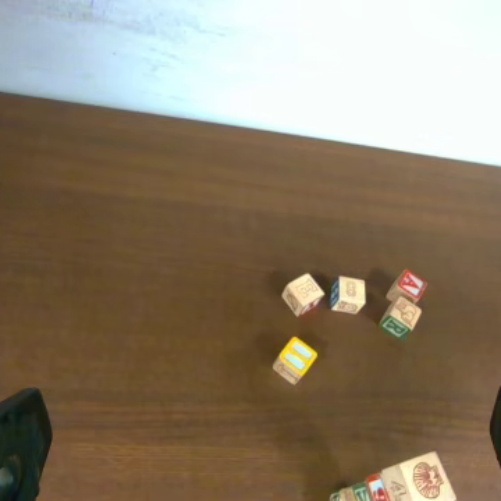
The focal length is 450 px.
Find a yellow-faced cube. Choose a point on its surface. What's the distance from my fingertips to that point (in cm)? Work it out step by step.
Where the fingertips would meet: pixel (269, 411), depth ≈ 9.5 cm
Yellow-faced cube: pixel (295, 359), depth ≈ 44.3 cm
Ahead = object depth - fingertip depth = 44.3 - 9.5 = 34.8 cm
Right of the fingertips ≈ 2.2 cm
Down from the fingertips ≈ 7.2 cm
Distance = √(ahead² + right² + down²) = √(34.8² + 2.2² + 7.2²) = 35.6 cm
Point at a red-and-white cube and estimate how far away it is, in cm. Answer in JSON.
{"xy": [409, 285], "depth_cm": 52.5}
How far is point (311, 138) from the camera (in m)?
0.67
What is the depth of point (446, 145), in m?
0.70
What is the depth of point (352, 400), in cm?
46.5
